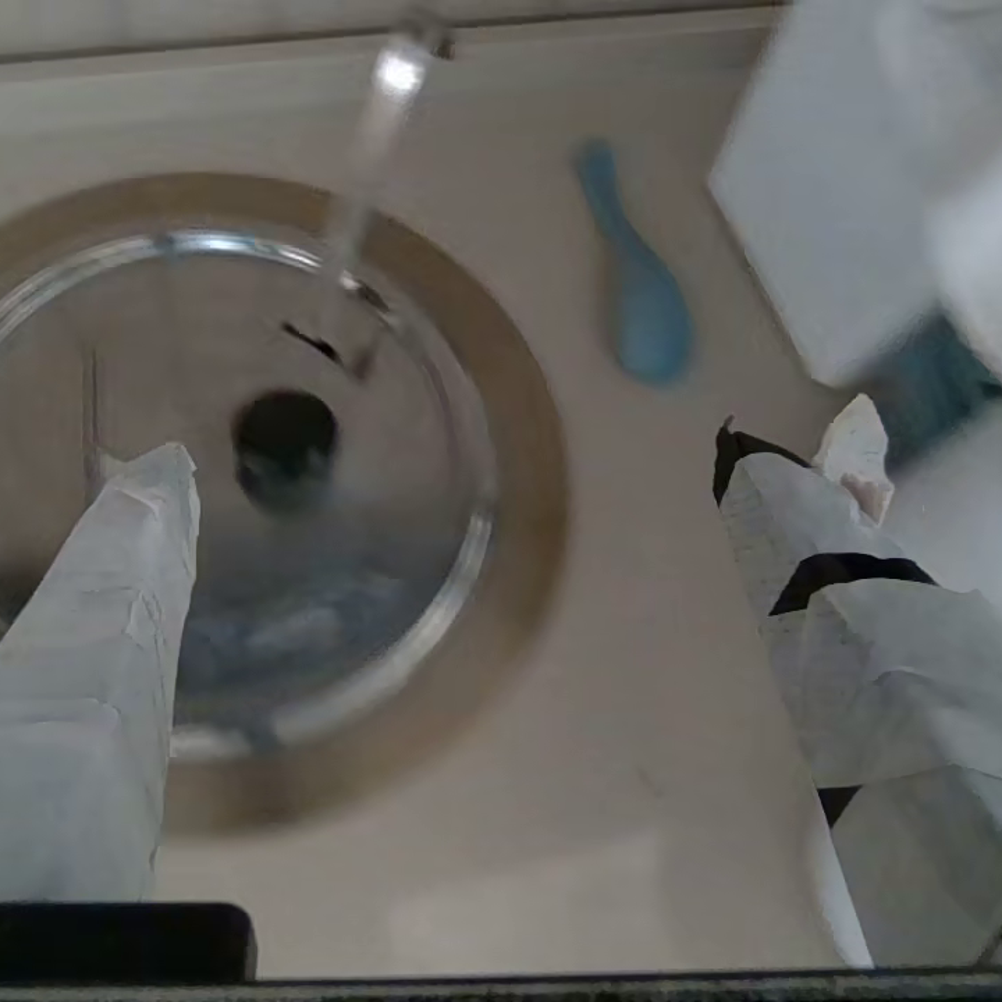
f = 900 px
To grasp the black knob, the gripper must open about 1.7 inches.
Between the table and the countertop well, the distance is 4.8 inches.
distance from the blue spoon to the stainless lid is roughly 7.5 inches
